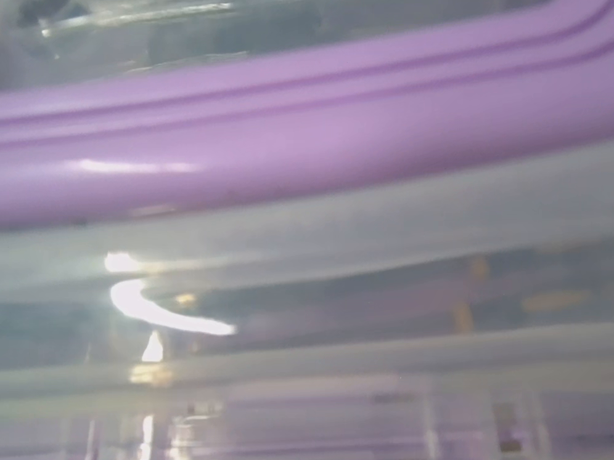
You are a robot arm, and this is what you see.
(1) please estimate depth for the point at (172, 127)
(Unit: centimeters) Round it.
Solution: 5 centimeters
(2) How distant is the point at (590, 71) from the point at (142, 124)? (Unit: centimeters) Round it.
Solution: 5 centimeters
(3) Find the distance between the point at (544, 33) and the point at (229, 188). (Unit: centimeters) Round it.
Solution: 4 centimeters
